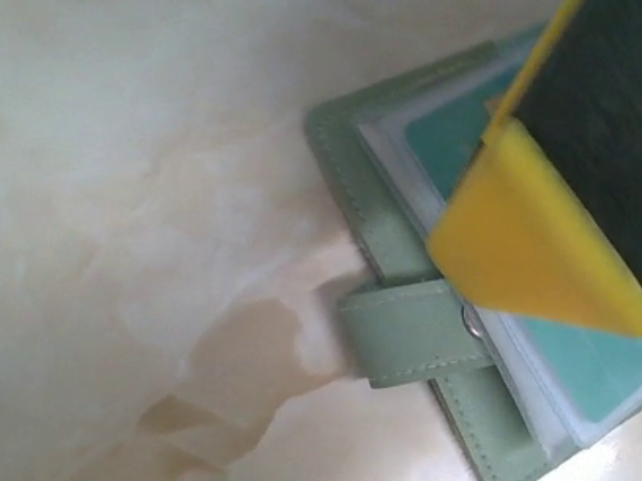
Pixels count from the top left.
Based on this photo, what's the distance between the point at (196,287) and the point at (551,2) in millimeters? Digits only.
128
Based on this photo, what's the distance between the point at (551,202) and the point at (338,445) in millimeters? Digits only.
83
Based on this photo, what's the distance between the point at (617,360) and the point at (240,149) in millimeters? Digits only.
104
